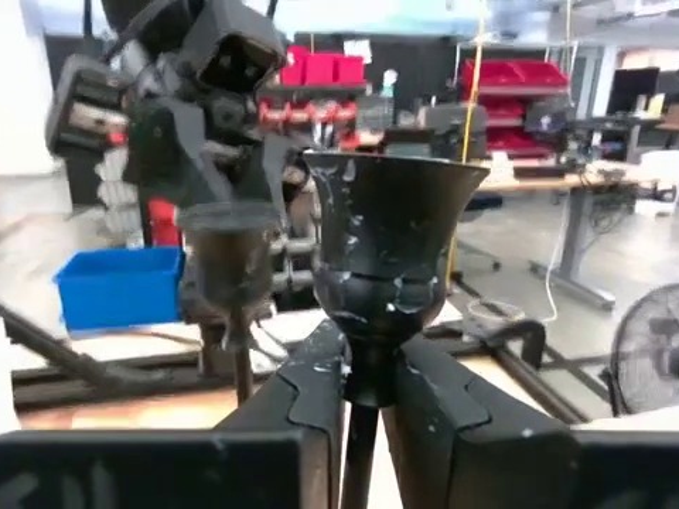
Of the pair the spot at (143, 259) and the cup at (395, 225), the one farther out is the spot at (143, 259).
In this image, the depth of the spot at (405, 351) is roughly 0.09 metres.
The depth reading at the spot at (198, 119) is 0.26 metres.
